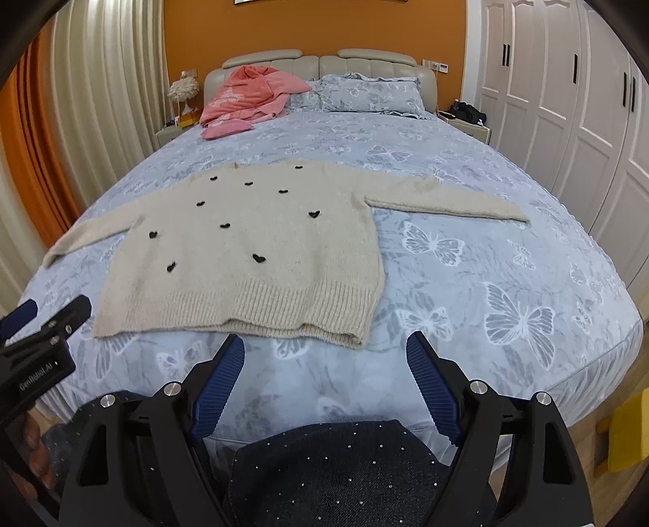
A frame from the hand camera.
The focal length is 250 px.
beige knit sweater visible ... true
